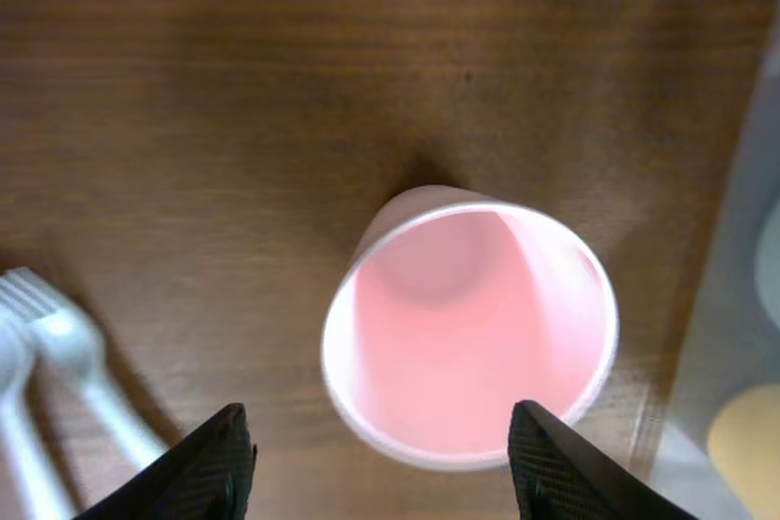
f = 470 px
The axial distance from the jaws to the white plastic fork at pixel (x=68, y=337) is 10.0 centimeters.
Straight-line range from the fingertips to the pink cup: 10.9 centimeters.
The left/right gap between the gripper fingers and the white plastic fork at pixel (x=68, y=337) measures 14.1 centimeters to the left.
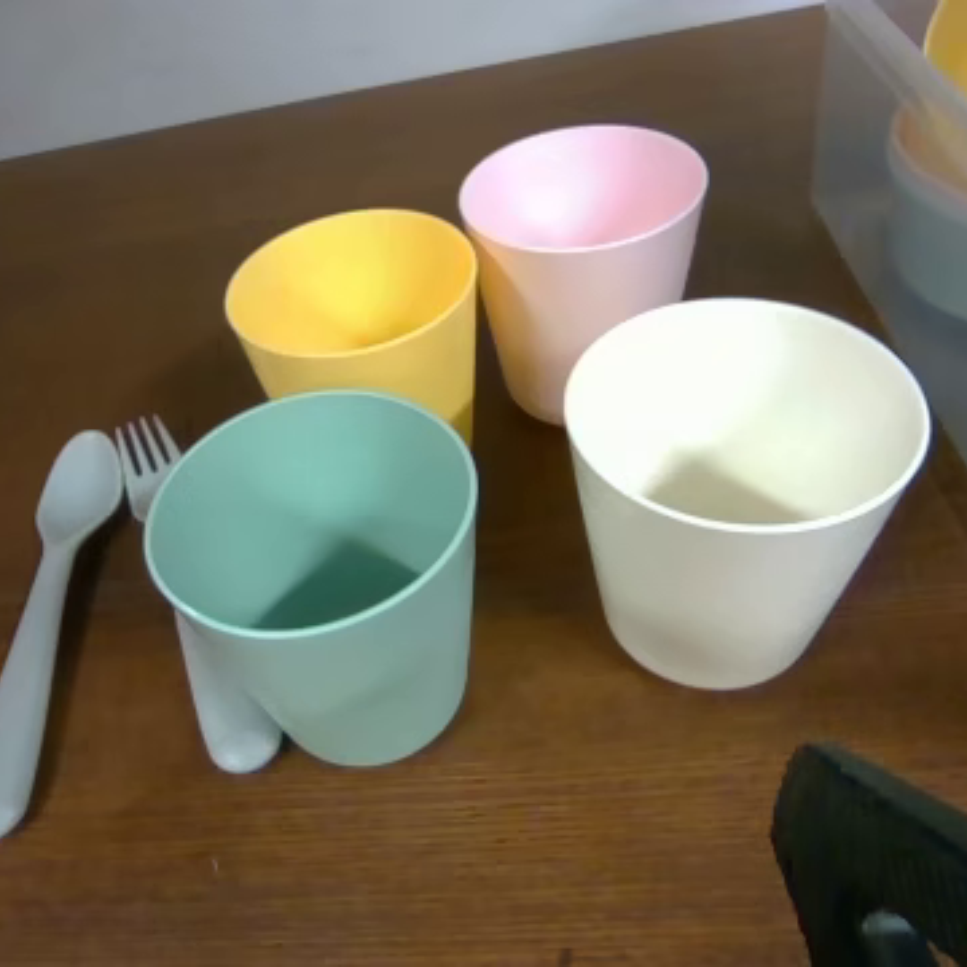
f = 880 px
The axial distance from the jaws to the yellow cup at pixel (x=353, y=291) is 22.7 centimeters.
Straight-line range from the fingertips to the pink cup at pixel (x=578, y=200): 26.4 centimeters.
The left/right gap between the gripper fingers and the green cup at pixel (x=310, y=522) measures 1.7 centimeters to the left.
